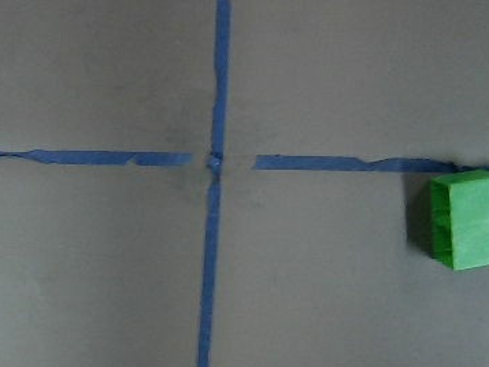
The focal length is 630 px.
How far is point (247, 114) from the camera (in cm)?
44.8
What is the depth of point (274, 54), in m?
0.438
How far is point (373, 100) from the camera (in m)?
0.447
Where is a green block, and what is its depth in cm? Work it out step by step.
Location: (473, 230)
Edge pixels: (478, 170), (481, 266)
Span in pixels = sqrt((481 - 478)^2 + (266 - 170)^2) = 96 px
Actual span ≈ 6.7 cm
Depth = focal length * actual span / span in pixels = 630 * 6.7 / 96 = 44.0 cm
